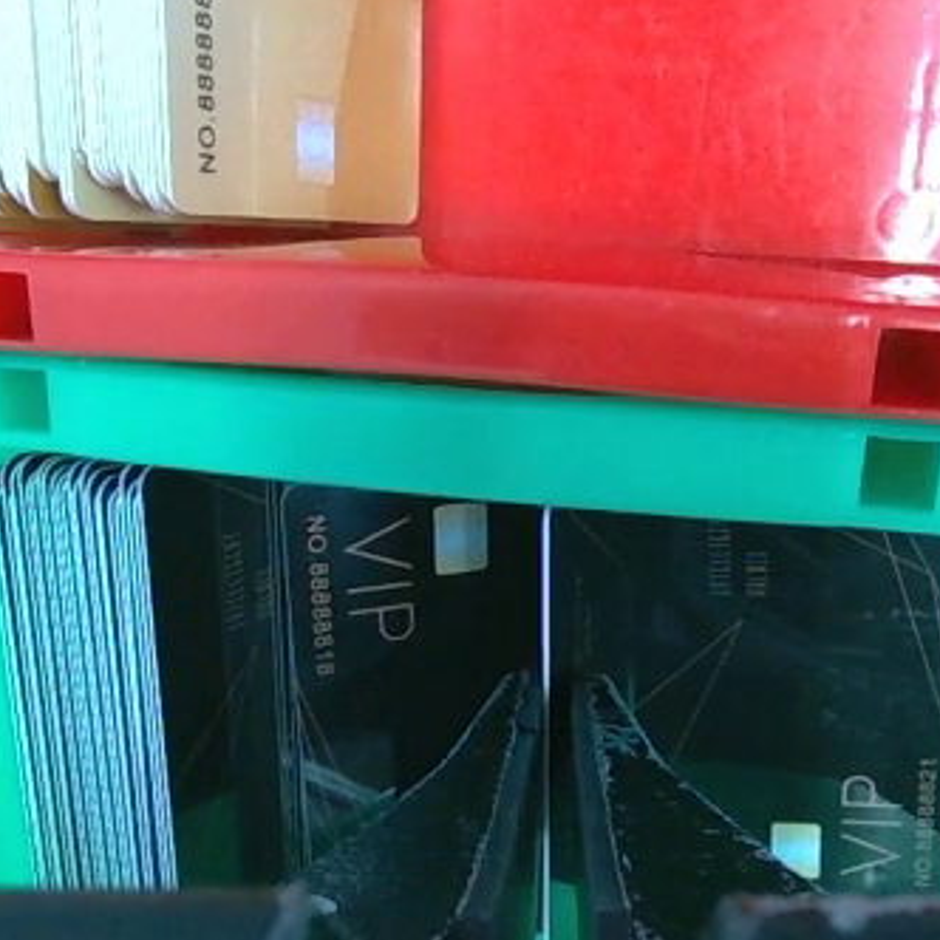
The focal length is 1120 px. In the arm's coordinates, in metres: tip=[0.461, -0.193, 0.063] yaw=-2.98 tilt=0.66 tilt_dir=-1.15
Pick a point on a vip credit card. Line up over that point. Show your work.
Vip credit card: pixel (777, 655)
Where the gripper would land: (581, 653)
Offset right in the picture ~ 0.029 m
Offset up in the picture ~ 0.000 m
Picture right, in the arm's axes = (cos(yaw), sin(yaw)) = (cos(-2.98), sin(-2.98)) = (-0.987, -0.161)
Picture up, in the arm's axes = (-sin(yaw), cos(yaw)) = (0.161, -0.987)
Move = offset right * picture right + offset up * picture up = 0.029 * (-0.987, -0.161) + 0.000 * (0.161, -0.987) = (-0.029, -0.005) m
New position = tip + move = (0.461, -0.193) + (-0.029, -0.005) = (0.432, -0.198) m
Length of the move = sqrt((-0.029)**2 + (-0.005)**2) = 0.029 m
Lined up to begin with (within 0.02 m)? 0.029 >= 0.02, so no
